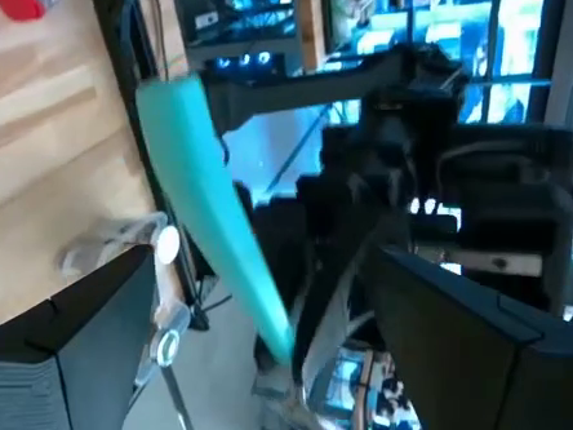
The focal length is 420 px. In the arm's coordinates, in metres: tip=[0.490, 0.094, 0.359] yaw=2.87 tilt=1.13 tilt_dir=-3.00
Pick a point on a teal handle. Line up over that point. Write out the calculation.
Teal handle: at (173, 109)
Going straight down, the gripper lands at: (219, 263)
Gap right in the image ≈ -0.020 m
Gap up in the image ≈ 0.039 m
Image right, in the arm's axes = (cos(yaw), sin(yaw)) = (cos(2.87), sin(2.87)) = (-0.963, 0.268)
Image up, in the arm's axes = (-sin(yaw), cos(yaw)) = (-0.268, -0.963)
Move = gap right * image right + gap up * image up = -0.020 * (-0.963, 0.268) + 0.039 * (-0.268, -0.963) = (0.009, -0.043) m
Goal = tip + move = (0.490, 0.094) + (0.009, -0.043) = (0.499, 0.051) m
Length of the move = sqrt(0.009^2 + (-0.043)^2) = 0.044 m
Lined up before the move (within 0.02 m)? 0.044 >= 0.02, so no
